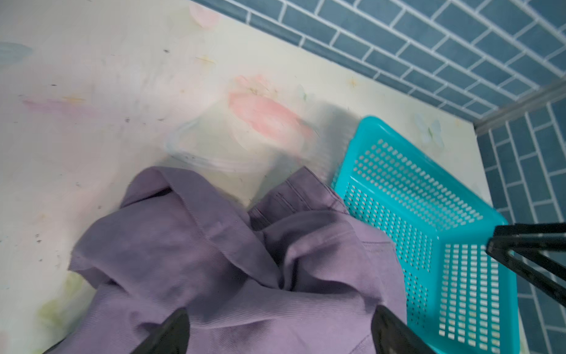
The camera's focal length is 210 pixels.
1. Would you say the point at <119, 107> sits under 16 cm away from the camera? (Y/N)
N
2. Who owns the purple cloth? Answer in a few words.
Can't tell from the photo.
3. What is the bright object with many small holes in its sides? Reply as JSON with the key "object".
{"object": "plastic basket"}
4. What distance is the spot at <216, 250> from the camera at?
21.1 cm
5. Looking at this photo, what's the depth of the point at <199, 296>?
18.2 cm
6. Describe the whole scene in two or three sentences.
A crumpled purple cloth lies on a pale surface with faded, colourful markings, next to a teal plastic basket. Blue-grey tiles or bricks with light joints run along the top and right of the view. Dark gripper parts show at the bottom and right edges.
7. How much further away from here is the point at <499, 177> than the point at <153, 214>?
39.7 cm
